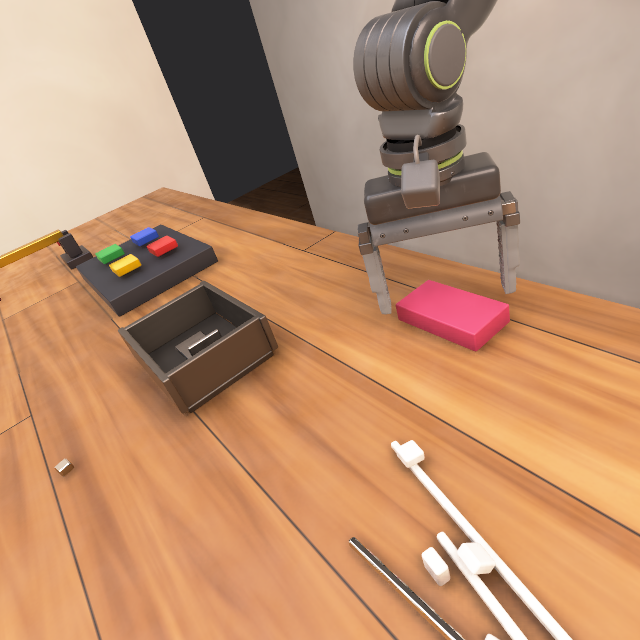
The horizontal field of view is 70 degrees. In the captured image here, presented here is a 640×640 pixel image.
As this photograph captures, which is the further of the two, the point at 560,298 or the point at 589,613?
the point at 560,298

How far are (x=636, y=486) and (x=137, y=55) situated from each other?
155.6 cm

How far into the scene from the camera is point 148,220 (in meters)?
1.082

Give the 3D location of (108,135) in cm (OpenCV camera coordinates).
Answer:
(-62.8, -54.7, 135.9)

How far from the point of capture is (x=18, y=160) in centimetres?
124.7

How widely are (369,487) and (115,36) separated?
4.806 ft

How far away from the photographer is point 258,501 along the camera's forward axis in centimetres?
35.8

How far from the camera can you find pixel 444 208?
387 millimetres

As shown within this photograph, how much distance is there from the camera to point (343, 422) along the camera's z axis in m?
0.401

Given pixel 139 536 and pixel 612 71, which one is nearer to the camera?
pixel 139 536

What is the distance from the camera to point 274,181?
3725 mm

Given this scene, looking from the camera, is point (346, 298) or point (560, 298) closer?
point (560, 298)

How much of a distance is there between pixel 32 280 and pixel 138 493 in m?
0.745

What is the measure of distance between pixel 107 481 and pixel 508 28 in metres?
1.497

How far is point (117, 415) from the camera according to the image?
1.632 ft

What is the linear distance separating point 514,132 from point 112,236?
4.027 feet

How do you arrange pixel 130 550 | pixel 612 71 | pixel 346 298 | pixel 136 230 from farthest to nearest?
pixel 612 71, pixel 136 230, pixel 346 298, pixel 130 550

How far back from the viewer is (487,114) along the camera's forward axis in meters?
1.485

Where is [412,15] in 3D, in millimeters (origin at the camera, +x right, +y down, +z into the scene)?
(62, -204, 306)

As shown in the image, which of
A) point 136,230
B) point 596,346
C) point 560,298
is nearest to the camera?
point 596,346

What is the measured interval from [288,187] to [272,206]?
13.63 inches

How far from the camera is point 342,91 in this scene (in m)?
1.934

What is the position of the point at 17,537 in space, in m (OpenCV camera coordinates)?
(-0.261, 0.187, 0.395)
